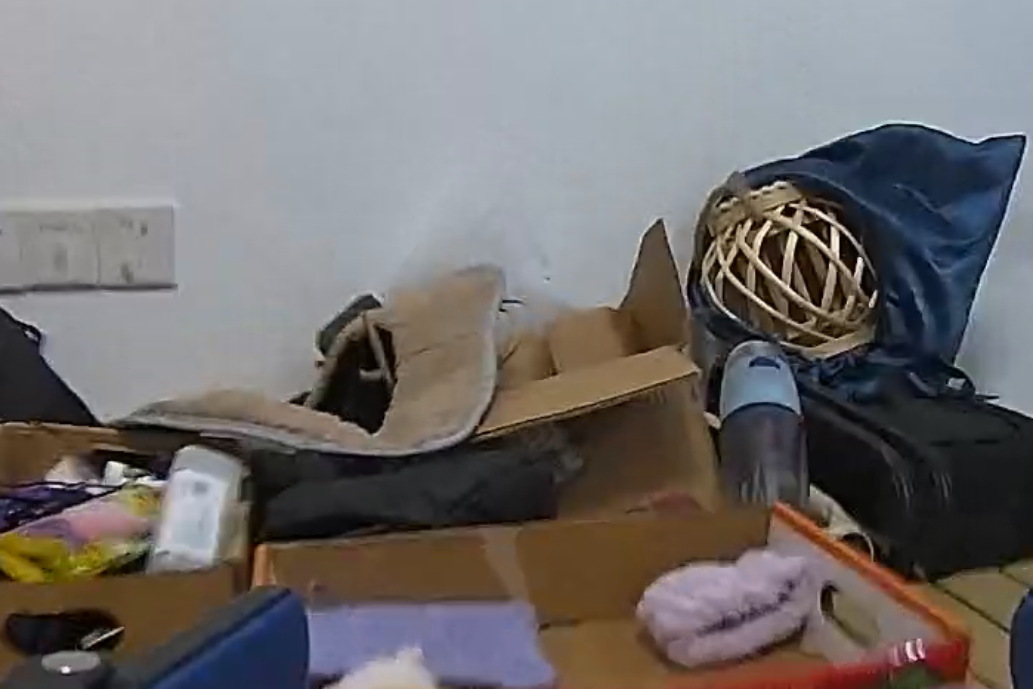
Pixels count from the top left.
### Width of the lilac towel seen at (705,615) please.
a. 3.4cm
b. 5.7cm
b

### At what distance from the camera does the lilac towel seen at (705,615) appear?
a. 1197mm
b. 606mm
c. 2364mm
b

